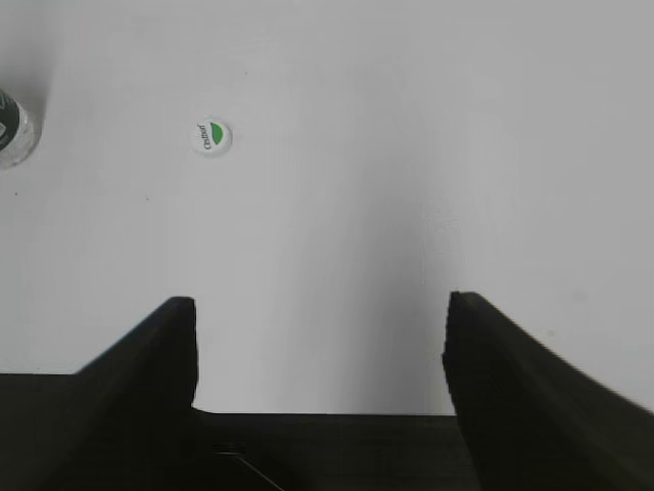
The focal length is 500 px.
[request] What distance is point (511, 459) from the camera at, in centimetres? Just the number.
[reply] 9
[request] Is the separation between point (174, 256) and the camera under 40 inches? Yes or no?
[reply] yes
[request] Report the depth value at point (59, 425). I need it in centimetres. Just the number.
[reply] 7
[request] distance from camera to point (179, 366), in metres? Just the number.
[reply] 0.10
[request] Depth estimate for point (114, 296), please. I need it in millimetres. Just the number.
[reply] 367
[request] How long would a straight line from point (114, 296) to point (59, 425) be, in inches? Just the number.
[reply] 13
